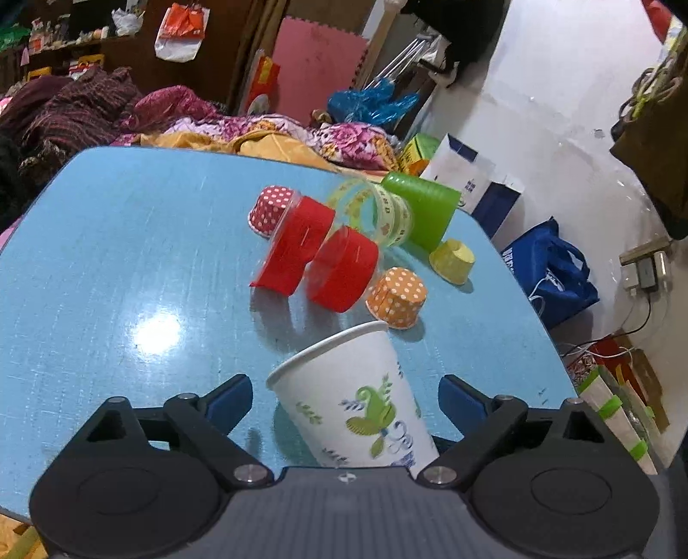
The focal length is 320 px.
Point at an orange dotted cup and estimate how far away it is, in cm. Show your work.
Location: (395, 301)
Edges: (377, 283), (419, 311)
Size in pixels = √((419 - 377)² + (311 - 283)²) = 50 px
Physical size ≈ 3.9 cm
Depth = focal length · physical size / size in pixels = 320 · 3.9 / 50 = 25.0 cm
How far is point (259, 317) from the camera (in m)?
0.211
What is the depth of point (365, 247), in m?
0.208
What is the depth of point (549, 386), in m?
0.279
